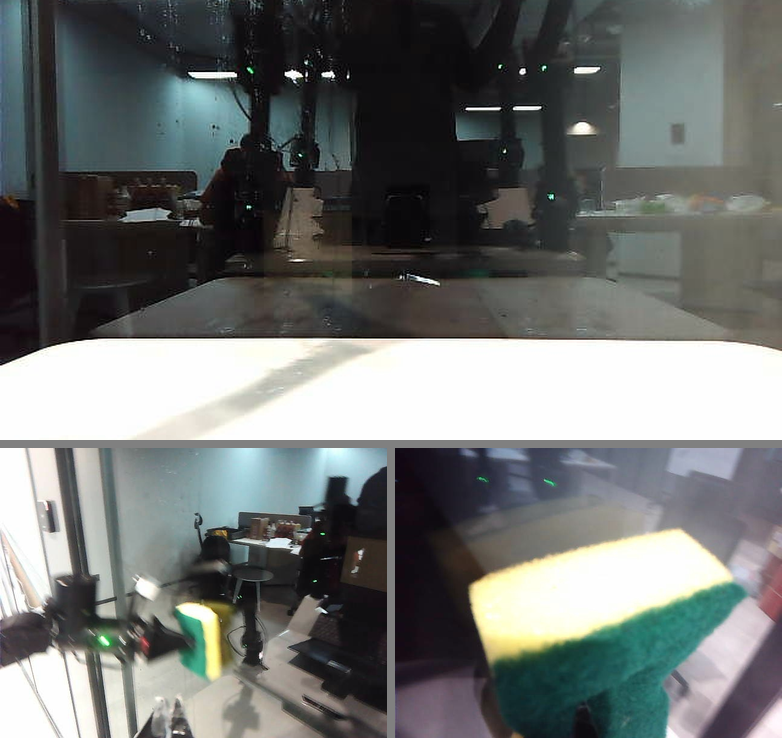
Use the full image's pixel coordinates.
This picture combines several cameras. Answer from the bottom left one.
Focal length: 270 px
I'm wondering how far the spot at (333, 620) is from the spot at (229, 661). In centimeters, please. The distance is about 102.0cm.
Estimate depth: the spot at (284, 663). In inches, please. 44.5in or so.
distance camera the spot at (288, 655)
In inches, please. 46.6in from the camera.
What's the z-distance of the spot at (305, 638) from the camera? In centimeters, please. Maybe 130.1cm.
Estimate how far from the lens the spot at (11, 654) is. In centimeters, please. Maybe 36.8cm.
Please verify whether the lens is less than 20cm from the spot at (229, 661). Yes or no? No
